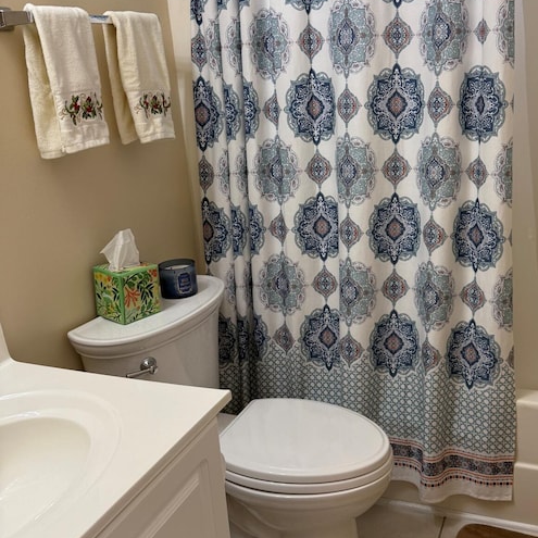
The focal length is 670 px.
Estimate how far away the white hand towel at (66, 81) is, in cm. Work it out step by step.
Endpoints: (51, 5), (76, 153)
Real size ≈ 32.4 cm
Size in the image = √((76 − 51)² + (153 − 5)²) = 150 px
Depth = focal length × real size / size in the image = 670 × 32.4 / 150 = 144.7 cm
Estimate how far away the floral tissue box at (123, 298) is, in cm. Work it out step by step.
Endpoints: (94, 294), (161, 294)
Real size ≈ 16.4 cm
Size in the image = 161 − 94 = 67 px
Depth = focal length × real size / size in the image = 670 × 16.4 / 67 = 164.0 cm
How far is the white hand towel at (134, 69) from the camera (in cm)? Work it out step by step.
Endpoints: (128, 11), (149, 142)
Real size ≈ 33.4 cm
Size in the image = √((149 − 128)² + (142 − 11)²) = 133 px
Depth = focal length × real size / size in the image = 670 × 33.4 / 133 = 168.3 cm
